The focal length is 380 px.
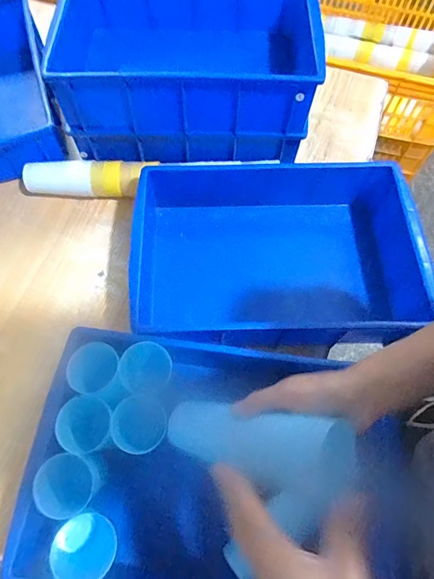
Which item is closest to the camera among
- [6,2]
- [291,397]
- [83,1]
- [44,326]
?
[291,397]

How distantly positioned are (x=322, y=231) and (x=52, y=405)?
49.1cm

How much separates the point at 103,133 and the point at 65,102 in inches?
2.86

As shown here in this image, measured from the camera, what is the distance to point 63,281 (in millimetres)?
629

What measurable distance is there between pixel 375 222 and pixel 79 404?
1.746 feet

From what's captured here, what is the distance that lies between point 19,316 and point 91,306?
0.377 ft

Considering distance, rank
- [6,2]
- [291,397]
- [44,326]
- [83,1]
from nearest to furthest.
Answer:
1. [291,397]
2. [44,326]
3. [83,1]
4. [6,2]

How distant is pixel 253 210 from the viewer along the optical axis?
0.66 metres

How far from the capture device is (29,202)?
68.8 centimetres

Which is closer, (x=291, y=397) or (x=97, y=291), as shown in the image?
(x=291, y=397)

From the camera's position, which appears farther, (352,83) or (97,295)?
(352,83)

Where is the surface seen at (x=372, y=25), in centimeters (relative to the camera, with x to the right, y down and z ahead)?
(46.7, -79.4, 113.3)

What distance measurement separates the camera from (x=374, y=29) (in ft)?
3.75

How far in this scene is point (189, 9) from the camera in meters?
0.69

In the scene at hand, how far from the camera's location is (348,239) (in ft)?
2.13

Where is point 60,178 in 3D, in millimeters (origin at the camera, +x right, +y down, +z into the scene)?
(-283, -200, 669)

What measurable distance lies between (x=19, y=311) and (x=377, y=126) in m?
0.77

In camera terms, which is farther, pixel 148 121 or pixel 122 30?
pixel 122 30

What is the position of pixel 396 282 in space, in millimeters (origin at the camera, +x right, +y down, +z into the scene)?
(294, -12, 628)

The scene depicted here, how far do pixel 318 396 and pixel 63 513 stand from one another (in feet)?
0.95

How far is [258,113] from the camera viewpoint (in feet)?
1.95

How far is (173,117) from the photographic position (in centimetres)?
59.9

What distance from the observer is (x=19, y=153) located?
66.3 cm
